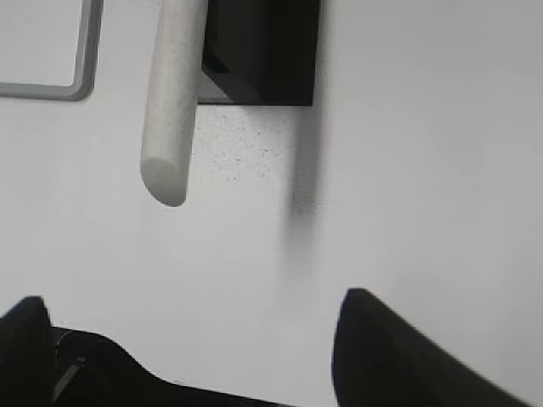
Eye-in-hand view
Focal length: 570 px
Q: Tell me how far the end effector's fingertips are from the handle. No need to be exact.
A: 6 inches.
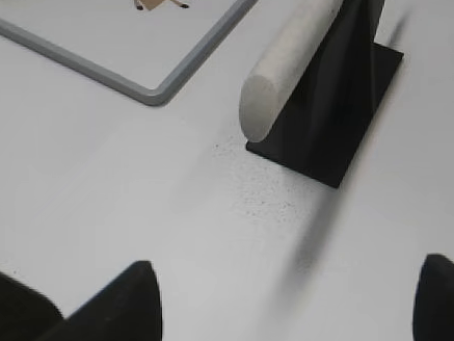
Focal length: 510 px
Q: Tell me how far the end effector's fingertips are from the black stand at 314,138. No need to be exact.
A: 10 inches.
